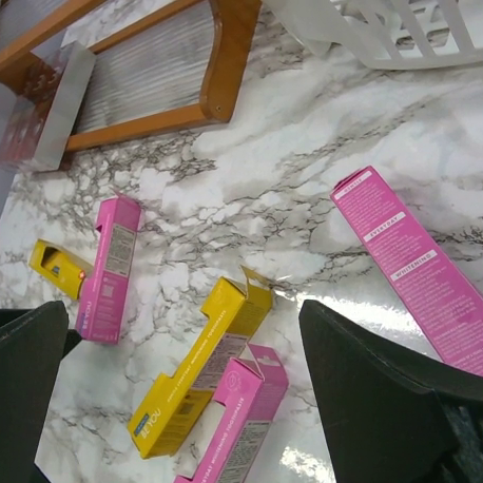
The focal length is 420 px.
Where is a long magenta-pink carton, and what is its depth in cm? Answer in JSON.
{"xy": [104, 290], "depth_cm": 44.1}
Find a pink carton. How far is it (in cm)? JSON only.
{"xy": [461, 324], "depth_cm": 20.7}
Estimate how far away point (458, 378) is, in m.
0.077
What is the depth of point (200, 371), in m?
0.316
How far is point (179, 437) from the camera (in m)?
0.341
